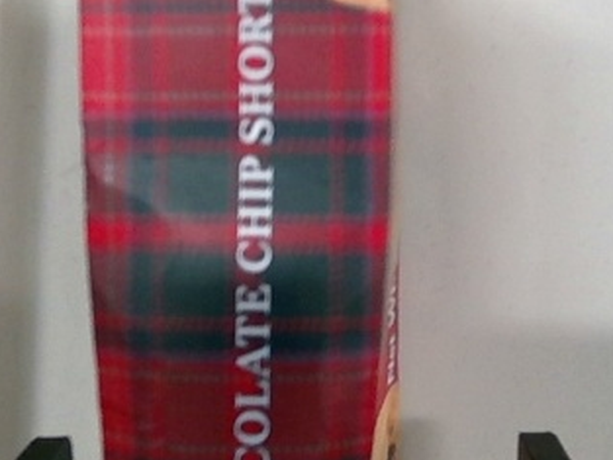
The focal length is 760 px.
> Of point x=508, y=24 and point x=363, y=81, which lies nearer to the camera?
Point x=363, y=81.
> Of point x=461, y=30 and point x=386, y=149, which lies nearer to the camera?
Point x=386, y=149.
> Of point x=471, y=98 and point x=378, y=374, which lies nearer to the camera?
Point x=378, y=374.
> What's the camera's distance to point x=602, y=230? No need to be exact.
18 centimeters.
> What is the distance between point x=378, y=374 and point x=386, y=149, measured point to point? No need to be exact.
3 centimeters.
